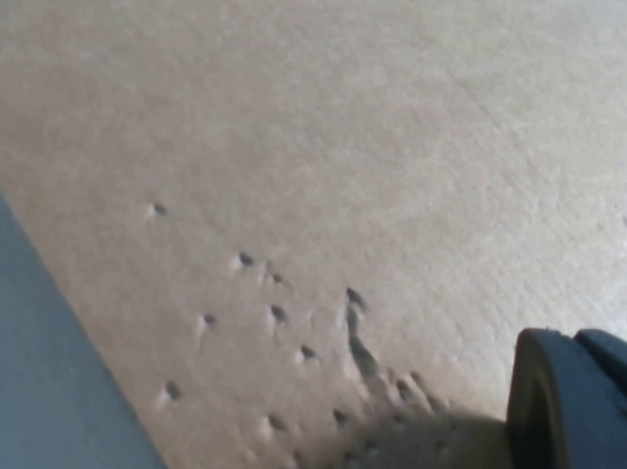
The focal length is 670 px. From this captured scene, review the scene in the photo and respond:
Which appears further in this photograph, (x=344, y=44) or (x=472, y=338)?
(x=344, y=44)

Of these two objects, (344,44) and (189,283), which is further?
(344,44)

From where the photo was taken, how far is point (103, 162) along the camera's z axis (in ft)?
0.372

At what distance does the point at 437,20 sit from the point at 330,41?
4.1cm

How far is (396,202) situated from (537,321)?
37 mm

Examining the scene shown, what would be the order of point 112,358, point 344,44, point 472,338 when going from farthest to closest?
1. point 344,44
2. point 472,338
3. point 112,358

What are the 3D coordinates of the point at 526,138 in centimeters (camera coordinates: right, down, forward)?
(5.3, -2.4, 17.1)

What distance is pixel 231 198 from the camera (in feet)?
0.395

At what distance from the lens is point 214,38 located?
142mm

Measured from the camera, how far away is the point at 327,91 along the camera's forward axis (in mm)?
148

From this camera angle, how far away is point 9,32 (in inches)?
4.73

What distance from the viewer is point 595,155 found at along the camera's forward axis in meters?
0.181

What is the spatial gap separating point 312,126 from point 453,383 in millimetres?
59

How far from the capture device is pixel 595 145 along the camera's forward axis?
18.4cm

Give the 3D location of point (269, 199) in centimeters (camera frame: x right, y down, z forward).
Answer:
(-0.8, -0.6, 12.4)

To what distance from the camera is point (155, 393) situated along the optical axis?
9.6 centimetres

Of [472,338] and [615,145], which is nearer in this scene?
[472,338]

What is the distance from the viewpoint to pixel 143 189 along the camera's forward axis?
0.372ft

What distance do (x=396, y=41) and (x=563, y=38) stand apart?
2.71 inches

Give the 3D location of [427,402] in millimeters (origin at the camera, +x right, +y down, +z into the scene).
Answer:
(19, 28, 114)

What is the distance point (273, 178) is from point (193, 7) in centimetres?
4.5

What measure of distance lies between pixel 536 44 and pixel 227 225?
0.128 meters

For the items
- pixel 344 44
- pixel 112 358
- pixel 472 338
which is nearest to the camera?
pixel 112 358
